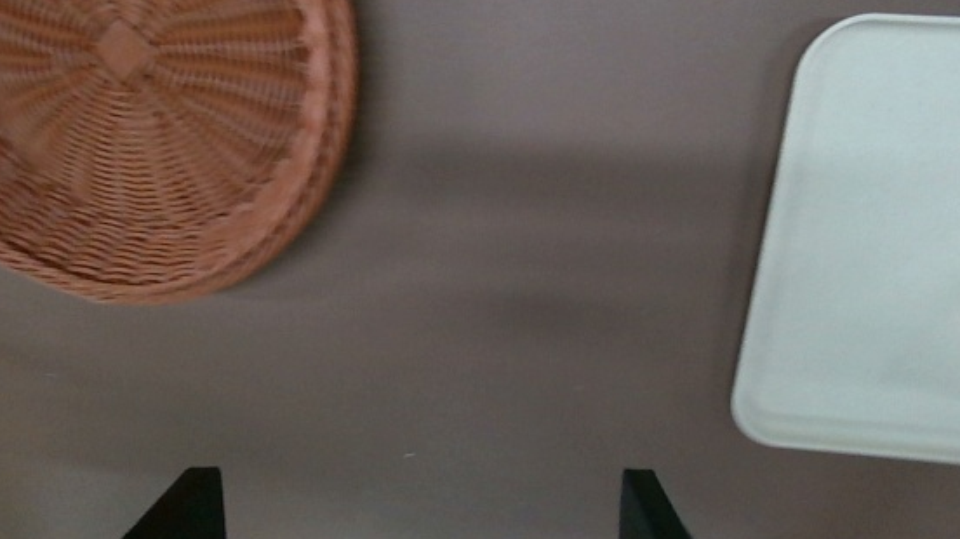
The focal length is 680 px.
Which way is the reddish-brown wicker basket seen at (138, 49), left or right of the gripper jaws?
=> left
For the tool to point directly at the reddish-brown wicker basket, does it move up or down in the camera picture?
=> up
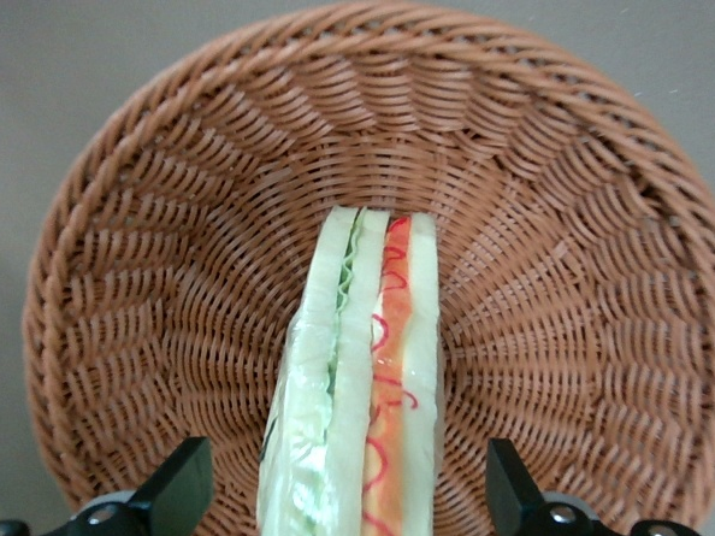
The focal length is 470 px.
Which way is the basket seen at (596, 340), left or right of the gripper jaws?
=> right
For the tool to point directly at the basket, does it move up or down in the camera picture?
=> up
